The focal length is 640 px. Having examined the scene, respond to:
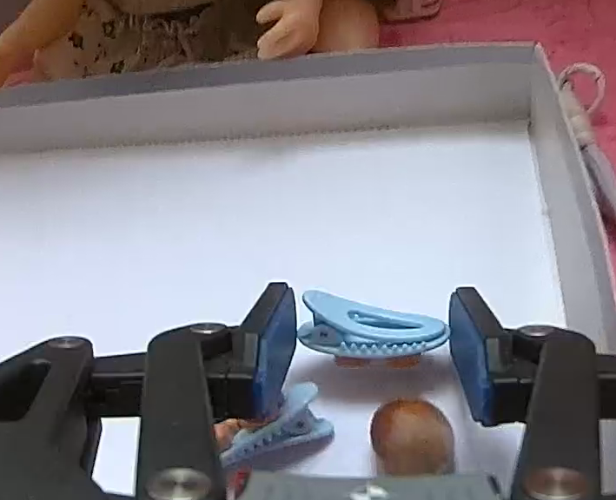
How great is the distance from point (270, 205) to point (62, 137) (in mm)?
115

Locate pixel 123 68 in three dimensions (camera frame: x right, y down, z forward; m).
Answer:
(-0.098, -0.092, 0.322)

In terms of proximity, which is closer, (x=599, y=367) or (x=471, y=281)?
(x=599, y=367)

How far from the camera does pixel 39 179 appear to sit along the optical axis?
0.896ft

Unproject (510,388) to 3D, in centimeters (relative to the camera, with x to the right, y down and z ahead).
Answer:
(3.1, 2.2, 9.7)

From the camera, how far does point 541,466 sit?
0.063m

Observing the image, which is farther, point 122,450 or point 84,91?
point 84,91

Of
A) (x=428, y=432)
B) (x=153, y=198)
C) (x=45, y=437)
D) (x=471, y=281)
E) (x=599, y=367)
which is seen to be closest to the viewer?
(x=45, y=437)

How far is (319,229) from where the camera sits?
0.221 meters

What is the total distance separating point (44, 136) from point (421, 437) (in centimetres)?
22.3

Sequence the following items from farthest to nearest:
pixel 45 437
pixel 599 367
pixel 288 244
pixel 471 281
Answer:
1. pixel 288 244
2. pixel 471 281
3. pixel 599 367
4. pixel 45 437

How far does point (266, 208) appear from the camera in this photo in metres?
0.233

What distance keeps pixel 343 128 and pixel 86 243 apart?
0.110m

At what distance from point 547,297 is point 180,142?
164 mm

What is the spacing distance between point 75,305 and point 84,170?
0.077 meters

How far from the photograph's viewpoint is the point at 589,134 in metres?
0.207

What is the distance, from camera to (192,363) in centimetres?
9.0

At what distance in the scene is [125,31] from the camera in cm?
31.2

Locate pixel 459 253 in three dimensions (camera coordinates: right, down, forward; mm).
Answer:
(47, 1, 201)

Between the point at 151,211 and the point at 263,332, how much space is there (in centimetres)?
14.4

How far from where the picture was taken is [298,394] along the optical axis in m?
0.163

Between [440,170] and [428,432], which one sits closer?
[428,432]

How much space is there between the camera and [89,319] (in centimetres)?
21.1
